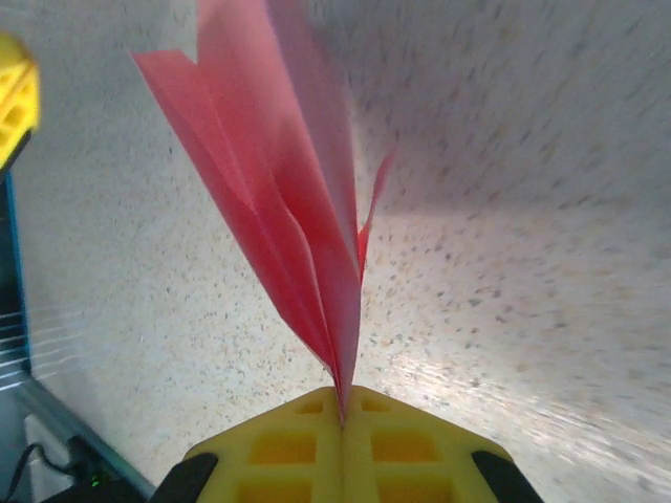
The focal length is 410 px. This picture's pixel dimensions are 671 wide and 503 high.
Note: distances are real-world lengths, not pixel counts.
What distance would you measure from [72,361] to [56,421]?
13.0 cm

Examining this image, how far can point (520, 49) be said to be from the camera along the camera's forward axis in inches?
5.68

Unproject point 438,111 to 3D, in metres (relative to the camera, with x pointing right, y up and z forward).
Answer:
(0.041, 0.058, 0.166)

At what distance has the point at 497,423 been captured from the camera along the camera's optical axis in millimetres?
166

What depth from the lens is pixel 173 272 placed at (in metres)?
0.31

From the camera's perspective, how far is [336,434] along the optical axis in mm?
69

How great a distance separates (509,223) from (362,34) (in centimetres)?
10.7

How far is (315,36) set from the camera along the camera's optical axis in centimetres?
20.0

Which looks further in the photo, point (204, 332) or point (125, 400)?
point (125, 400)

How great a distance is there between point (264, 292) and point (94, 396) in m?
0.32

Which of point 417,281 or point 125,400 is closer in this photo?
point 417,281

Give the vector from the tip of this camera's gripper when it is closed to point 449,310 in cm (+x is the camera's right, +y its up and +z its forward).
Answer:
(4.6, 1.1, 8.0)

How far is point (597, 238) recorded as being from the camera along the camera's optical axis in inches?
5.39

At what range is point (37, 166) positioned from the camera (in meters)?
0.47

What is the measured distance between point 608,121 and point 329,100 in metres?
0.12

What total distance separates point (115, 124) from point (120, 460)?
0.33m

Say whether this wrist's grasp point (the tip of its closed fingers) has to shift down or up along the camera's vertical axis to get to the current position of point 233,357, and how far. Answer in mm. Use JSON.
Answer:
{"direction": "down", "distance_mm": 34}

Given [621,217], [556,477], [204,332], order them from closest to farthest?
1. [621,217]
2. [556,477]
3. [204,332]

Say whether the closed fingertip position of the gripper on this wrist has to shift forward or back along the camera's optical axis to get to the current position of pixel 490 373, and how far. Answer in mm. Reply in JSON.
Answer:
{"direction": "forward", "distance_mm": 73}

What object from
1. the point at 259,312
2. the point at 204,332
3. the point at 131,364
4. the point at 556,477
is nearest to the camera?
the point at 556,477

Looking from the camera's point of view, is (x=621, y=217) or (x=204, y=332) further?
(x=204, y=332)

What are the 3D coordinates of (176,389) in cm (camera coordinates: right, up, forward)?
(-12.8, -10.7, 32.7)

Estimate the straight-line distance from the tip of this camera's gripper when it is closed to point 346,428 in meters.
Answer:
0.02

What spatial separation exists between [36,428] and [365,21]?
0.71 metres

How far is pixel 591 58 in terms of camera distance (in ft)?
0.43

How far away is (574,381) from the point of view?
0.481ft

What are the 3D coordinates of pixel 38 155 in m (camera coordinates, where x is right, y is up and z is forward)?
(-0.339, 0.114, 0.461)
